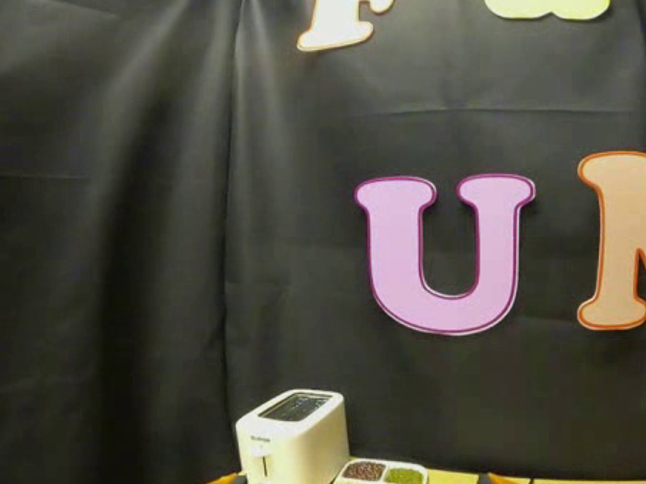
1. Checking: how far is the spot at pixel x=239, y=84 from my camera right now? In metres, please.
0.995 metres
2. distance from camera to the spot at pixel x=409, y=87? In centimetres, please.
78.3 centimetres
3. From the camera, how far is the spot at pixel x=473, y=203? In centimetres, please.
70.2 centimetres
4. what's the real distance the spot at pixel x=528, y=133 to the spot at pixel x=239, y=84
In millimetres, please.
652 millimetres
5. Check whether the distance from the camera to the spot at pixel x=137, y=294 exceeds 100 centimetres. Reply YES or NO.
NO
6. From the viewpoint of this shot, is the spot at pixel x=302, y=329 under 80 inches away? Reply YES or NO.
YES
